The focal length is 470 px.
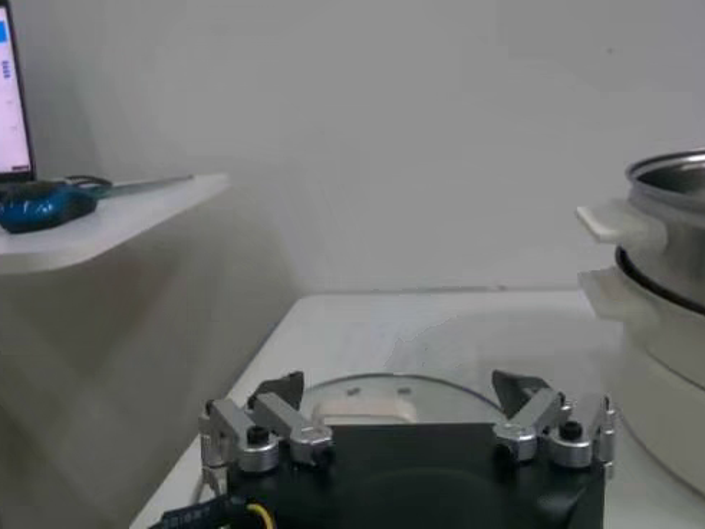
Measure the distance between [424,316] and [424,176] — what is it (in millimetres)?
201

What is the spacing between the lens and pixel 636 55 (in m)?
0.570

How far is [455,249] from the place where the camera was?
704 millimetres

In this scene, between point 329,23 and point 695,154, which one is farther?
point 329,23

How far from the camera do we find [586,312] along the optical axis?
24.01 inches

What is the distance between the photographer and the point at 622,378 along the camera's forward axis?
0.395 meters

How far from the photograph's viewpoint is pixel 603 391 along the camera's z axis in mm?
457

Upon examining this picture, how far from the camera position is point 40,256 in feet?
1.166

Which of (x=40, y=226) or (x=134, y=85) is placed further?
(x=134, y=85)

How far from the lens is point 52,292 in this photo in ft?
2.859

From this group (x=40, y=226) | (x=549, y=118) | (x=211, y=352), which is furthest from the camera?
(x=211, y=352)

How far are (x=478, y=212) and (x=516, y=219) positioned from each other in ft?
0.179

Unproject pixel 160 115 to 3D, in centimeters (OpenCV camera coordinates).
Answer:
(-28.8, -22.2, 72.0)

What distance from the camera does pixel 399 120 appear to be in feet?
2.151

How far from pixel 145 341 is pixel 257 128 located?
1.466 ft

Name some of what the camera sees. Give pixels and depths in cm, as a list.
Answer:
- lid (385, 390): 48.7 cm

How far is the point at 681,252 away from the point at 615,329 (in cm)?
30.7

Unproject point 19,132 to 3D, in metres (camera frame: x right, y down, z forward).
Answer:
(-0.461, -0.182, 0.672)
